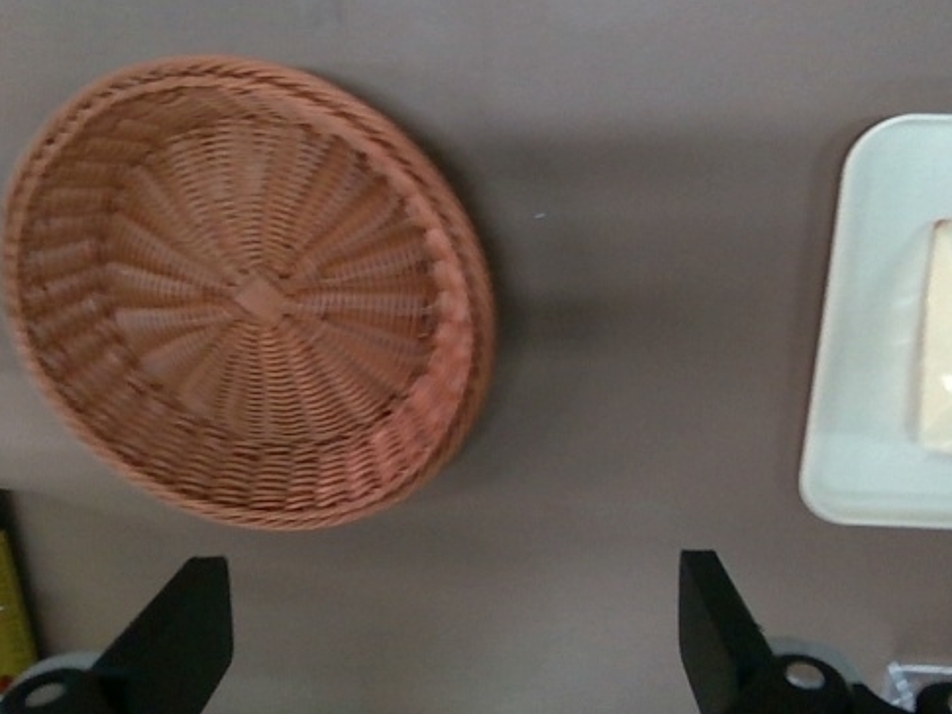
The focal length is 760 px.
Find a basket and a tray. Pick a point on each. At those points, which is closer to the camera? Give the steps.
Basket: at (250, 305), depth ≈ 47.8 cm
Tray: at (921, 167), depth ≈ 42.8 cm
Compare the depths: 42.8 < 47.8
Answer: tray
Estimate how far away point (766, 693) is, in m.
0.101
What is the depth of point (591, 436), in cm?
50.7
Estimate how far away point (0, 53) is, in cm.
46.0
